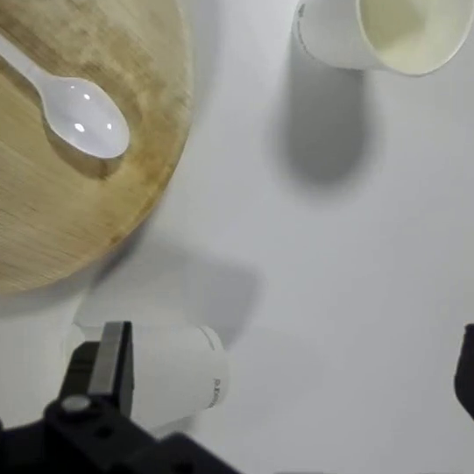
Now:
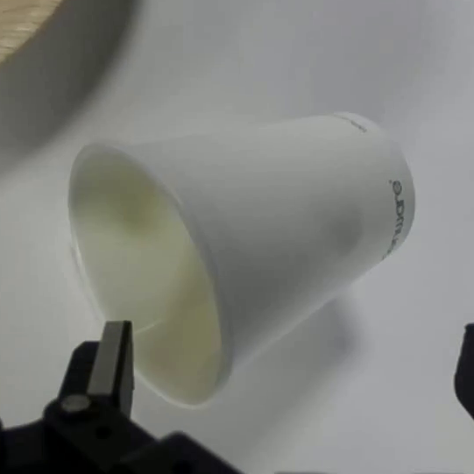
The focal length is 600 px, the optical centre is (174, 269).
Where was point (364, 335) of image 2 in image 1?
[197, 430]
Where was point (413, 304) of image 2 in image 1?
[232, 422]
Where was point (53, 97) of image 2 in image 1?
[78, 277]
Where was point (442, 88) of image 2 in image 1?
[302, 314]
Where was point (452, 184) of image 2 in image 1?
[284, 367]
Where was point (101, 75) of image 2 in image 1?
[107, 270]
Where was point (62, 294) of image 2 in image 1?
[48, 371]
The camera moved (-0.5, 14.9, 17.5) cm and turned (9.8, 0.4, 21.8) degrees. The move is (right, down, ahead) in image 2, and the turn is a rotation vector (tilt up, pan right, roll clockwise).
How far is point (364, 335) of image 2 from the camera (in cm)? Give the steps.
Same point in image 1: (197, 430)
Lens distortion: small
Corrected for the turn = (197, 430) rotated by (-9.8, -0.4, -21.8) degrees = (276, 523)
Shift in y = 523 - 335 = 188 px
Pixels from centre = 523 - 269 = 254 px
Depth = (focal length · move down - pixels from centre · move ahead) / shift = (600 · 14.9 - 254 · 17.5) / 188 = (8940 - 4445) / 188 = 4495 / 188 = 23.9 cm
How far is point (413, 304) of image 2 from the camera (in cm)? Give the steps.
Same point in image 1: (232, 422)
Lens distortion: small
Corrected for the turn = (232, 422) rotated by (-9.8, -0.4, -21.8) degrees = (307, 500)
Shift in y = 500 - 304 = 196 px
Pixels from centre = 500 - 269 = 231 px
Depth = (focal length · move down - pixels from centre · move ahead) / shift = (600 · 14.9 - 231 · 17.5) / 196 = (8940 - 4042.5) / 196 = 4897.5 / 196 = 25.0 cm
